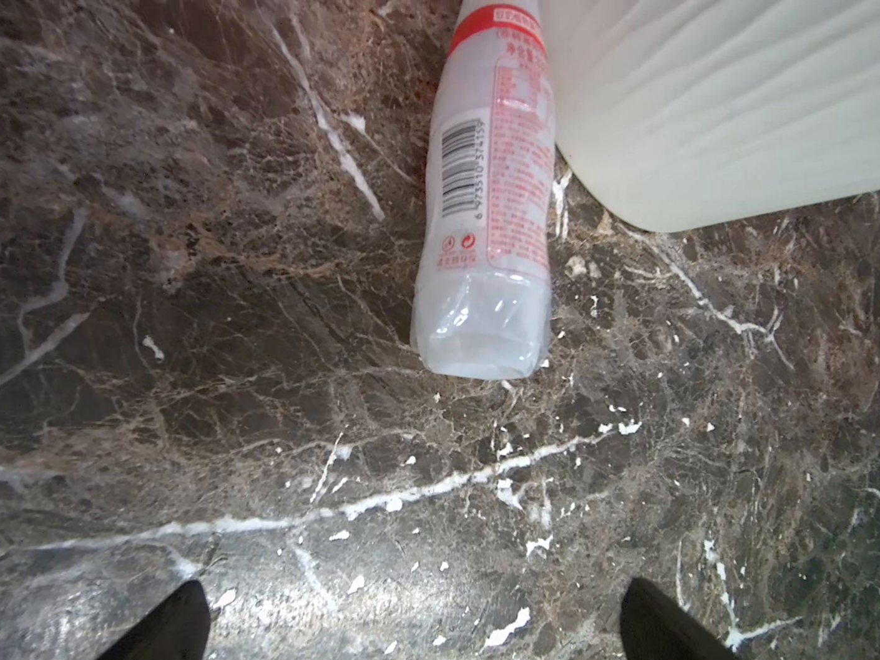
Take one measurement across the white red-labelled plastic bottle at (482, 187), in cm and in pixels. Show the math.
Physical span ≈ 5.0 cm
Edges: (426, 184), (550, 192)
Apparent span = √((550 − 426)² + (192 − 184)²) = 124 px
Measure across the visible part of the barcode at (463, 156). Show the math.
Physical span ≈ 3.5 cm
Edges: (463, 122), (463, 211)
Apparent span = 211 − 122 = 89 px
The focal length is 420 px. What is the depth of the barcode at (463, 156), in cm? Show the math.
Depth = focal length × physical span / apparent span = 420 × 3.5 / 89 = 16.5 cm
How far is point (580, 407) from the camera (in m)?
0.247
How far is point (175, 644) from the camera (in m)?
0.082
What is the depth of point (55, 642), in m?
0.143
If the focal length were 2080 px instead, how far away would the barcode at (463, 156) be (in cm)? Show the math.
Depth = focal length × physical span / apparent span = 2080 × 3.5 / 89 = 81.8 cm
